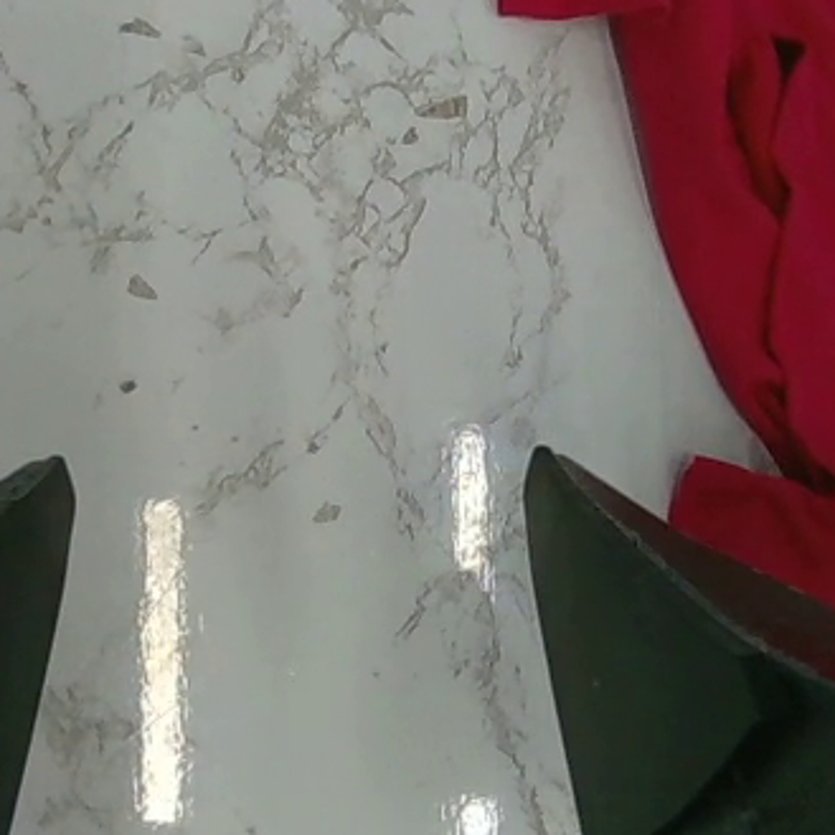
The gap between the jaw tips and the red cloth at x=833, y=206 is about 43.1 cm.
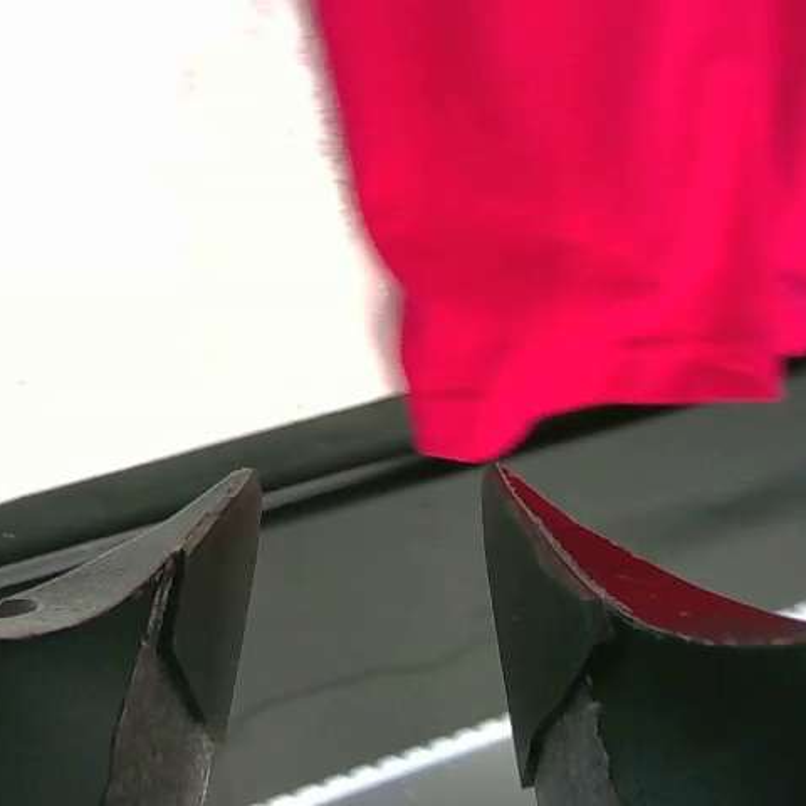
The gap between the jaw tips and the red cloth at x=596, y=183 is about 12.0 cm.
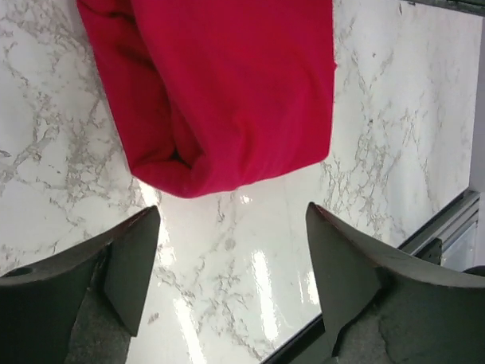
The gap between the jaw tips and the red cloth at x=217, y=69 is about 10.8 cm.
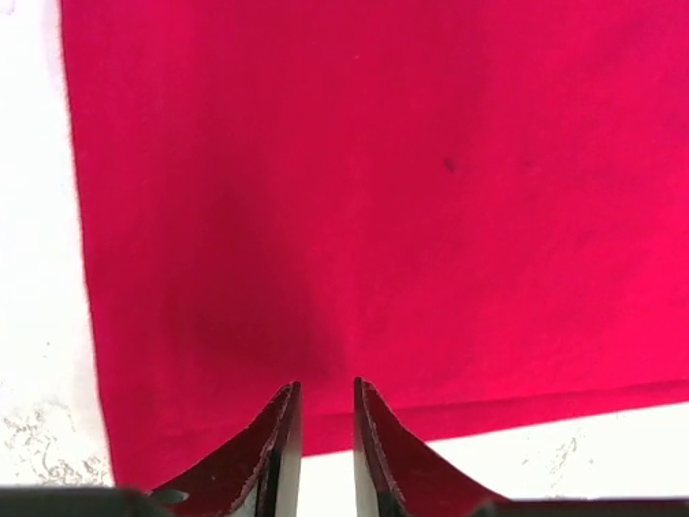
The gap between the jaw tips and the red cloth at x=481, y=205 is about 6.9 cm.
